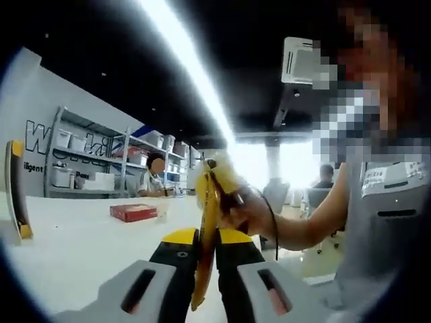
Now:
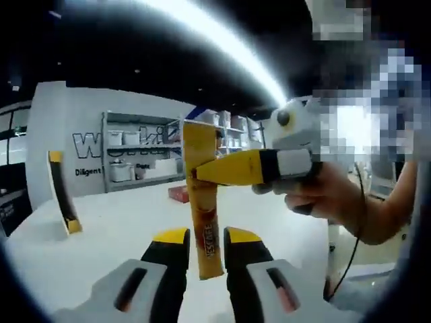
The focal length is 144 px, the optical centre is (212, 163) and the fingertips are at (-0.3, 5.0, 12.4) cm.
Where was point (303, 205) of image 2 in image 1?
[241, 223]
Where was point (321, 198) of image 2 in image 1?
[255, 218]
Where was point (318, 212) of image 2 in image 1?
[252, 230]
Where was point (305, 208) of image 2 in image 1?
[241, 227]
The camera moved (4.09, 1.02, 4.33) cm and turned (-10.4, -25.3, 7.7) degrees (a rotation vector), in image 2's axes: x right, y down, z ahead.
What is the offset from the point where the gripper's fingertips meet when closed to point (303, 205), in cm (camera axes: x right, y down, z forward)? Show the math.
Match in image 1: (241, 223)
Lens distortion: too large to triangulate
Estimated depth ≈ 16.1 cm
Right of the camera ≈ 12.4 cm
Down from the camera ≈ 5.7 cm
Offset = (right, down, depth) - fingertips = (12.4, 5.7, 16.1) - (-0.3, 5.0, 12.4) = (12.7, 0.7, 3.7) cm
Would the fingertips close on that exact spot? no
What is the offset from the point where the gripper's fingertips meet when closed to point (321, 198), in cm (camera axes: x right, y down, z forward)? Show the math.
Match in image 1: (255, 218)
Lens distortion: too large to triangulate
Estimated depth ≈ 14.4 cm
Right of the camera ≈ 14.3 cm
Down from the camera ≈ 4.6 cm
Offset = (right, down, depth) - fingertips = (14.3, 4.6, 14.4) - (-0.3, 5.0, 12.4) = (14.6, -0.4, 2.0) cm
Would the fingertips close on that exact spot? no
